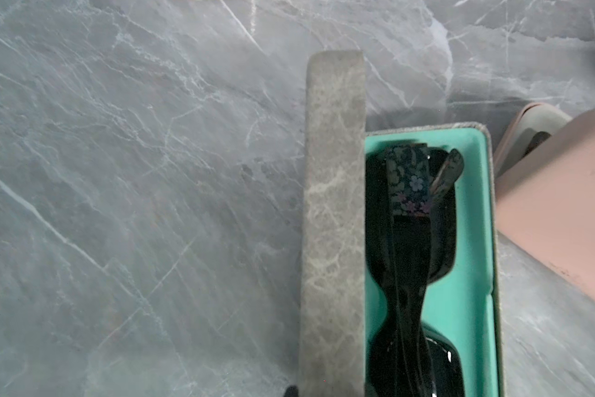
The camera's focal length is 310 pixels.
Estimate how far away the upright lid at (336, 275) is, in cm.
8.2
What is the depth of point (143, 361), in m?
0.161
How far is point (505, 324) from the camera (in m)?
0.168
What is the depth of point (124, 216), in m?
0.171
